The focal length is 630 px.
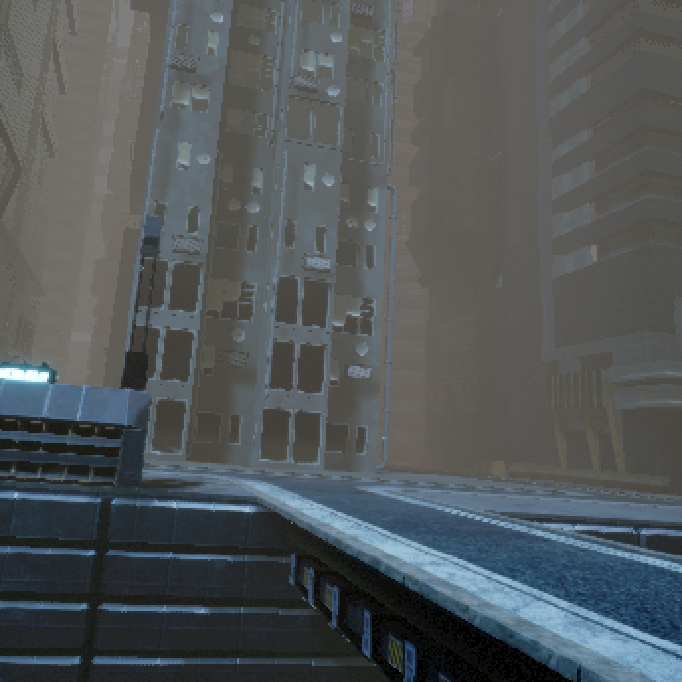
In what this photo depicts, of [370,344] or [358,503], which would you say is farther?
[370,344]

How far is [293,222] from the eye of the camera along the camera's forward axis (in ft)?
95.7

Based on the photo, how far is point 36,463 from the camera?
40.4ft

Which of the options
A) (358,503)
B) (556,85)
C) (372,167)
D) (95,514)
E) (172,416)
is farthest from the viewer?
(556,85)

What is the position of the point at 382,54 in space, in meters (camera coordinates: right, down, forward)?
(2.13, -15.67, 33.77)

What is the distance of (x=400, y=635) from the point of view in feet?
26.3

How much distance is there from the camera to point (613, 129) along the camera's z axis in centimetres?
4015

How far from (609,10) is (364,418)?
31671 mm

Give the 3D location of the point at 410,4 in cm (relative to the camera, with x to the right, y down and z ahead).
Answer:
(808, -4081, 7504)

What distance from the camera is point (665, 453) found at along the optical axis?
116 ft

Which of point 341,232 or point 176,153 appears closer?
point 176,153

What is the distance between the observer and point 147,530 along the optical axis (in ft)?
40.2

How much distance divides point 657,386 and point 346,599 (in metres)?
29.4

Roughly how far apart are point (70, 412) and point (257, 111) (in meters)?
22.5

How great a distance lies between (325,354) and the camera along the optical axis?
2885cm

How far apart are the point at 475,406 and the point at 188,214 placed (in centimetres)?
2596

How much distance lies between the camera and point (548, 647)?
14.2ft

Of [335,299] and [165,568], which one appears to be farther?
[335,299]

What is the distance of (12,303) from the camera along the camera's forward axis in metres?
41.4

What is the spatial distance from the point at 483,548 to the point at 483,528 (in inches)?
98.1

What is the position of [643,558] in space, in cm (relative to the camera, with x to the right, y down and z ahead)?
(401, 289, 926)

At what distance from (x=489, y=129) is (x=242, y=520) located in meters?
42.9

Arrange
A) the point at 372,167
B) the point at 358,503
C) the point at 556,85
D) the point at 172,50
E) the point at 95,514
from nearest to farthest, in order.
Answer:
the point at 95,514 → the point at 358,503 → the point at 172,50 → the point at 372,167 → the point at 556,85
